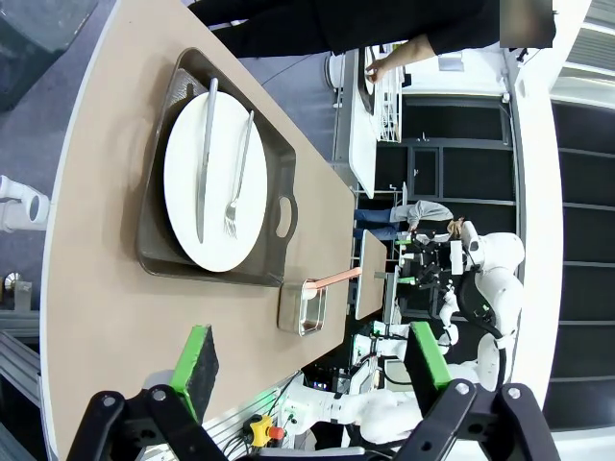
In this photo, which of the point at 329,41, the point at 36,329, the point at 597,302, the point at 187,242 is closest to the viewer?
the point at 187,242

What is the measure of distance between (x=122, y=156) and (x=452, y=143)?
459.9cm

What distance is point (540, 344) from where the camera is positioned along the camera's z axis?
3.367 m

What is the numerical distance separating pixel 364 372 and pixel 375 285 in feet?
2.248

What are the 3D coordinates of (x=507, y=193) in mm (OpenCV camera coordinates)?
(2556, -535, 3919)

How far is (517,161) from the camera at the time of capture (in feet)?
12.610

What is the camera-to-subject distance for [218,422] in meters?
0.765

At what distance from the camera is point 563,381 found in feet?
10.410

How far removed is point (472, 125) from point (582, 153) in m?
1.582

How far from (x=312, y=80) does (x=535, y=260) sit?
321.0cm

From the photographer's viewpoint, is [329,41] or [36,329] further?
[329,41]

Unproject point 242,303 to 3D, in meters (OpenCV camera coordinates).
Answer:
(-0.112, 0.119, 0.592)

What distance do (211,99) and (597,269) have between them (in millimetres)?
4609

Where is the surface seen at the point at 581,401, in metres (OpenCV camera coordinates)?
(3.444, 2.085, 3.013)

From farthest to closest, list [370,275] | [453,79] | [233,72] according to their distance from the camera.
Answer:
[453,79]
[370,275]
[233,72]

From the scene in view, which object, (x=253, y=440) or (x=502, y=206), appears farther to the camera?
(x=502, y=206)

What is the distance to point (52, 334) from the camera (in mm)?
253

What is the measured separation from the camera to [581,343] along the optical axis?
314.8 cm

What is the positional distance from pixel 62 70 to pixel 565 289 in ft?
15.715

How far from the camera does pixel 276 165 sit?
684mm

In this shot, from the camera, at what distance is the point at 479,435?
0.095m

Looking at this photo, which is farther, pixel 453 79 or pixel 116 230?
pixel 453 79

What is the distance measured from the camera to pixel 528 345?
11.254ft
